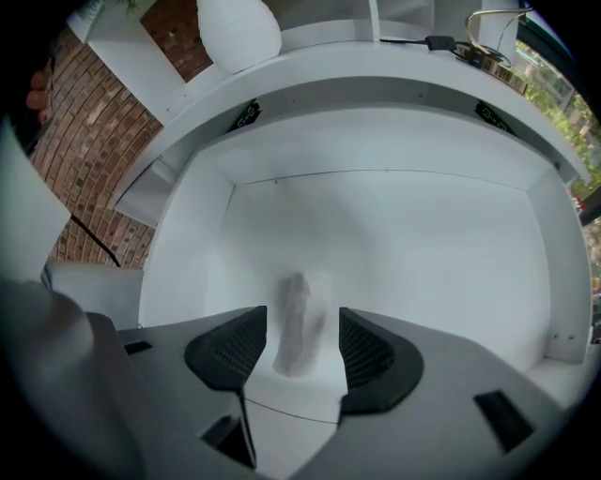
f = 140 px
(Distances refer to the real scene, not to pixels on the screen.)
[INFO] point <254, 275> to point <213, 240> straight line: 0.083 m
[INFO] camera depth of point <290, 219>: 0.165 m
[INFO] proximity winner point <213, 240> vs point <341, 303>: point <341, 303>
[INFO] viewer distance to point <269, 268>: 0.154 m
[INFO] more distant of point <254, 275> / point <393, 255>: point <254, 275>
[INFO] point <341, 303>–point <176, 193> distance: 0.214 m
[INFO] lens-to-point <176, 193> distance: 0.126 m
